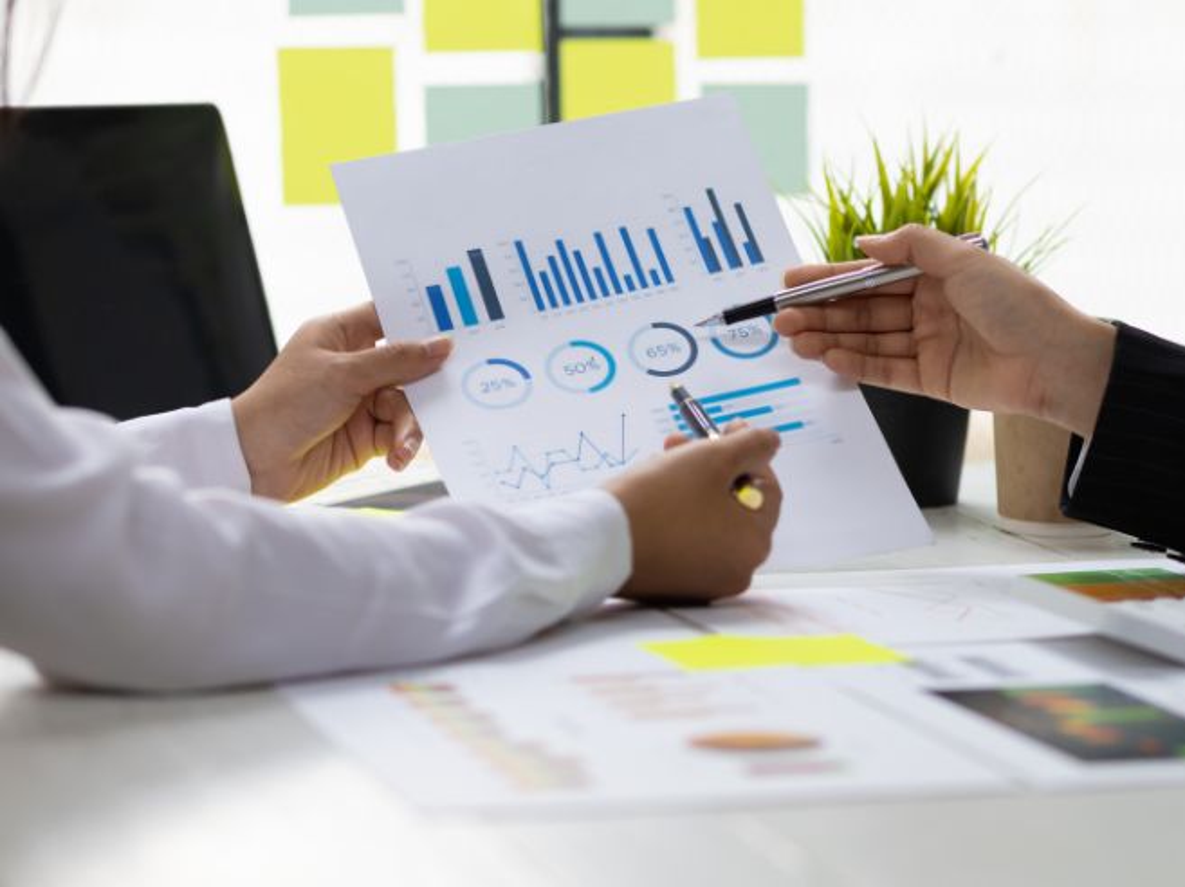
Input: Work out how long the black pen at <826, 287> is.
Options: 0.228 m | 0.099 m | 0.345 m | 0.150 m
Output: 0.150 m
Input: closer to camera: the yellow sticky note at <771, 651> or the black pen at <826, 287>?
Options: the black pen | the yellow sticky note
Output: the yellow sticky note
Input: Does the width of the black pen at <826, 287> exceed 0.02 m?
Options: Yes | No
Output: No
